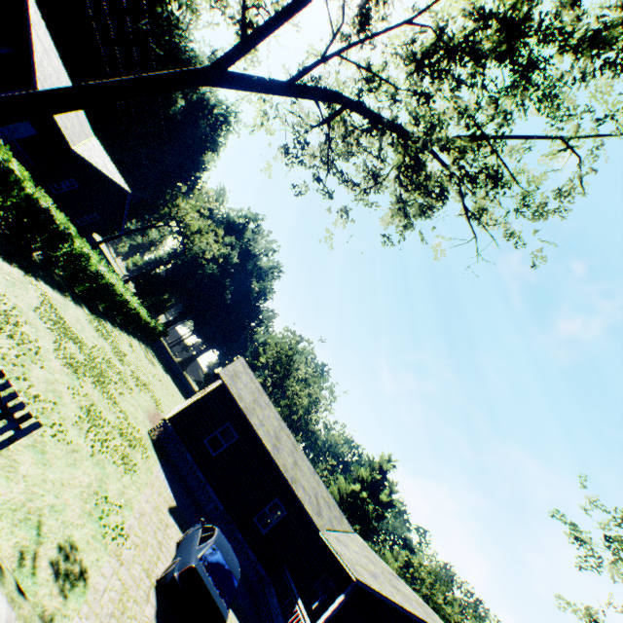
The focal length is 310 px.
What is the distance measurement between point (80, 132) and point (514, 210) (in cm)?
2751

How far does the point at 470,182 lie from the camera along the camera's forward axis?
1206cm

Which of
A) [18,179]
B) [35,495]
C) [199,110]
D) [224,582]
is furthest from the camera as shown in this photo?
[199,110]

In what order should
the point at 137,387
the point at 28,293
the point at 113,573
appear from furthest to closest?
the point at 137,387 > the point at 28,293 > the point at 113,573

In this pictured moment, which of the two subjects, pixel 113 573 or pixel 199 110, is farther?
pixel 199 110

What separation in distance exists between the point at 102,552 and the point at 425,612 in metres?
15.0

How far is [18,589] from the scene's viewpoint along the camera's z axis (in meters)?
4.48

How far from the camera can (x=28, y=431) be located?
190 inches

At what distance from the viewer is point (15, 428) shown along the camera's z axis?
4.80 metres

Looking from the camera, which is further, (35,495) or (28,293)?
(28,293)

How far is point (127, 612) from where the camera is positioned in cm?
647

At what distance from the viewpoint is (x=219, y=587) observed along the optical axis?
8195mm

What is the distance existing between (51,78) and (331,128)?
16.5 m

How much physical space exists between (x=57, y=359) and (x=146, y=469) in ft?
18.1

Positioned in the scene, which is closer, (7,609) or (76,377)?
(7,609)

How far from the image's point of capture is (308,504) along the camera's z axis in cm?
1720

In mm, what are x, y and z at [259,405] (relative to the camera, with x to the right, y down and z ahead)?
(-3331, 6008, 19922)

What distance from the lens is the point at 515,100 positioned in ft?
34.3

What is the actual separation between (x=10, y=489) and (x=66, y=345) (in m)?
8.69

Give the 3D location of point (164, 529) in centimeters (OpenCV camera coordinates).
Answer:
(-510, 758, 1085)

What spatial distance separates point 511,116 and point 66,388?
1693 centimetres

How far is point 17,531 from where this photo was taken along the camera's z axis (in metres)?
5.16

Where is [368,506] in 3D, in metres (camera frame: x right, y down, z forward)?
(10.10, 34.62, 55.25)
